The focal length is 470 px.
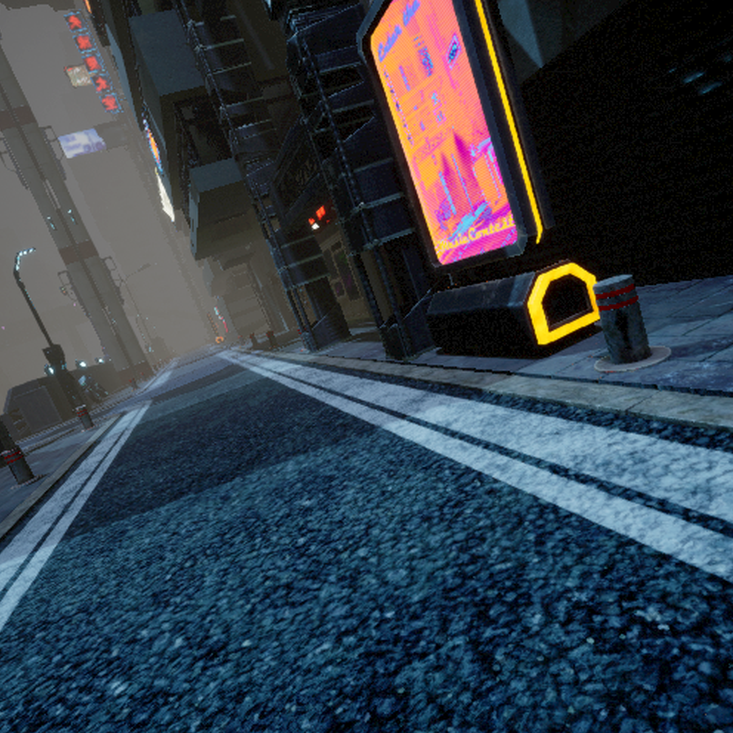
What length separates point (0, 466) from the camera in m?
10.9

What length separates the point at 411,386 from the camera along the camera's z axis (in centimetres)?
491

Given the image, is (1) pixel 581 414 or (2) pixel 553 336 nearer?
(1) pixel 581 414

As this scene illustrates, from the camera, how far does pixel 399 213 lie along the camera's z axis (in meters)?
5.70

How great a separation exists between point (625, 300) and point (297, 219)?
667cm

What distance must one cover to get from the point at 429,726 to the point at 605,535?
0.93 metres

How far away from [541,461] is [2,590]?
382cm

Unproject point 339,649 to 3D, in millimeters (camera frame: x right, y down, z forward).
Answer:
(-98, 1002, 1633)

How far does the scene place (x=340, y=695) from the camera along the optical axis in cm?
144

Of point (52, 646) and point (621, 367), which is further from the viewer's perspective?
point (621, 367)

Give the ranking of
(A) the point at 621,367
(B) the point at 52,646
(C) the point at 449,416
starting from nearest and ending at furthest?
(B) the point at 52,646 < (A) the point at 621,367 < (C) the point at 449,416

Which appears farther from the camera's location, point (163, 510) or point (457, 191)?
point (457, 191)

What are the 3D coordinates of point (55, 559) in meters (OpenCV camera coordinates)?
(-2.42, 1.50, 3.52)

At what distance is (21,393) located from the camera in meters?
18.0

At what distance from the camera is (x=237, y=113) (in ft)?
30.5

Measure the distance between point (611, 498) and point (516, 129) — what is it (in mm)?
3006

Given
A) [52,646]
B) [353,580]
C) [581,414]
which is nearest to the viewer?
[353,580]

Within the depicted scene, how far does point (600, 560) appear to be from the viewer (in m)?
1.64

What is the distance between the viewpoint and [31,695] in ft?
6.44

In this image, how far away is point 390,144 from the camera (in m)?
5.11

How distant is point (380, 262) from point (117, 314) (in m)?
32.9

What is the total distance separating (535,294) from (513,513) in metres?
2.24

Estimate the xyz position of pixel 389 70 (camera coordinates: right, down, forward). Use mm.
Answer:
(226, -3053, 5023)
